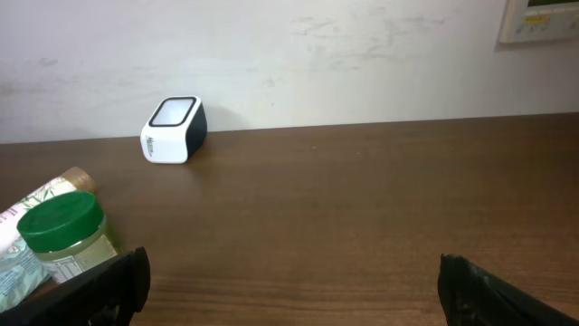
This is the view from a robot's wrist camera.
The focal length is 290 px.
Q1. In the camera's view, would moving the gripper a little to the left bring it sideways nearer to the green jar?
Options: no | yes
A1. yes

Q2. Of the two upright gridlines in a rule-of-thirds overlay, which one, right or left, is closer to the green jar?
Options: left | right
A2. left

Q3. Looking at a transparency of this image from the side where it reads correctly, is the pale green crinkled plastic pouch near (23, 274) to the left or right?
Options: right | left
A3. left

